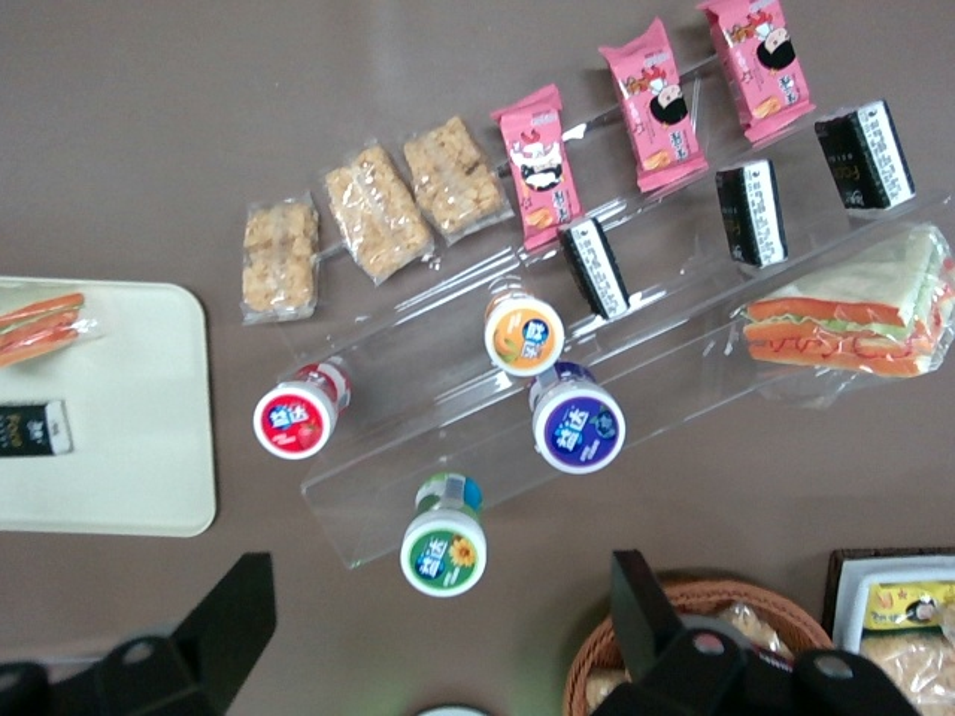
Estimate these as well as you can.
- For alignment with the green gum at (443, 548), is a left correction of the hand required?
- Yep
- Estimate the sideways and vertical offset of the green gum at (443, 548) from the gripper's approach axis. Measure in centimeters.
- Left: 1.7 centimeters; down: 9.3 centimeters
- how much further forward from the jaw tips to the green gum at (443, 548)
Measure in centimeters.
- 19.9 centimeters
